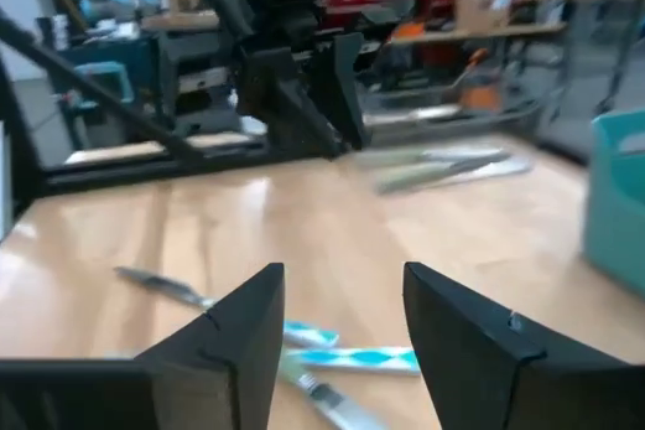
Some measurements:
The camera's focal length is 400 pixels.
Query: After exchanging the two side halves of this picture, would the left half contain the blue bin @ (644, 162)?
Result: yes
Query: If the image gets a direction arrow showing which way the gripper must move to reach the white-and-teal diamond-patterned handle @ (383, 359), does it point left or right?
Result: right
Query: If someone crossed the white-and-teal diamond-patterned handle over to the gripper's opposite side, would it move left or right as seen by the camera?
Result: left
